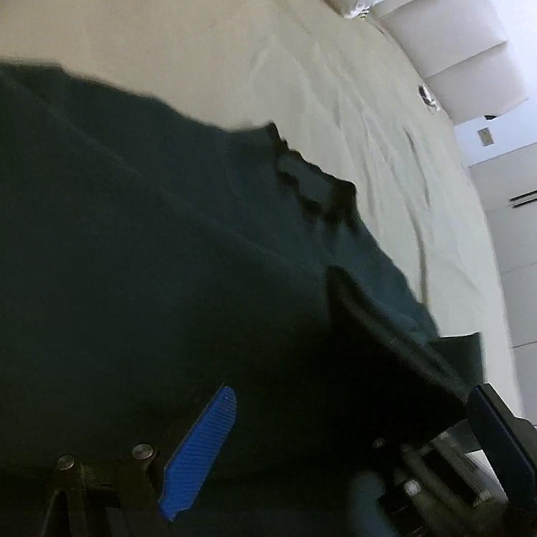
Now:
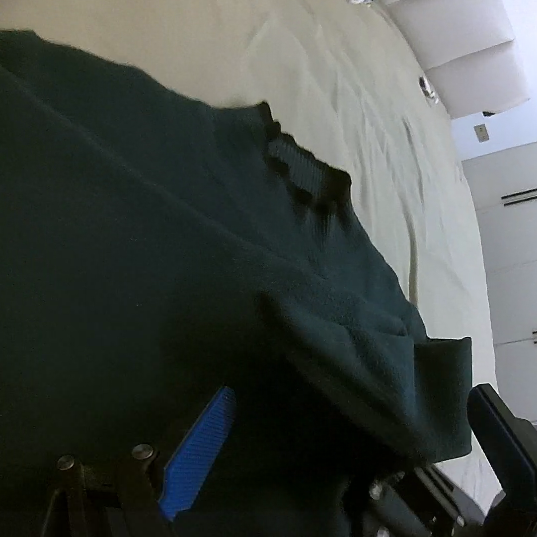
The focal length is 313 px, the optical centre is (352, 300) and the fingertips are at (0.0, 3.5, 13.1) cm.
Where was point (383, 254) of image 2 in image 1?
[391, 257]
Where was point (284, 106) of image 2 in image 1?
[290, 125]
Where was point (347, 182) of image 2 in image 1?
[353, 191]
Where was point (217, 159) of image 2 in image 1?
[233, 176]
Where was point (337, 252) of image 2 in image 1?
[347, 256]
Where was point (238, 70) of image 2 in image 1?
[245, 94]
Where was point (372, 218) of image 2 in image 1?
[380, 224]
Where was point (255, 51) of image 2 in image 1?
[258, 75]
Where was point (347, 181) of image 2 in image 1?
[352, 191]
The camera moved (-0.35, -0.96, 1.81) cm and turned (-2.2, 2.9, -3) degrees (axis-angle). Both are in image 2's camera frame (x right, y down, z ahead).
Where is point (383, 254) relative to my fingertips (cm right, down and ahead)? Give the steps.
Match in image 1: (391, 257)
Lens distortion: small
Without the rotation = (391, 257) rotated by (2.2, -2.9, 3) degrees = (378, 247)
Disparity in y = 247 - 254 = -7 px, too small to triangulate
Depth by eye ≈ 32.0 cm
Right of the camera = (x - centre x) × depth / focal length = (383 - 352) × 32.0 / 313 = 3.2 cm
Down from the camera = (y - centre y) × depth / focal length = (254 - 300) × 32.0 / 313 = -4.7 cm
From the fingertips = (right, down, depth) - fingertips = (3.2, -4.7, 32.0) - (0.0, 3.5, 13.1) = (3.2, -8.2, 18.9) cm
Would the fingertips close on that exact spot? no
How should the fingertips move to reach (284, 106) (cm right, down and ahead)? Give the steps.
Match in image 1: (290, 125)
Lens distortion: too large to triangulate
Depth by eye ≈ 21.6 cm
Right of the camera ≈ -5.5 cm
Down from the camera ≈ -15.9 cm
From the fingertips = (right, down, depth) - fingertips = (-5.5, -15.9, 21.6) - (0.0, 3.5, 13.1) = (-5.5, -19.4, 8.5) cm
Would the fingertips close on that exact spot? no
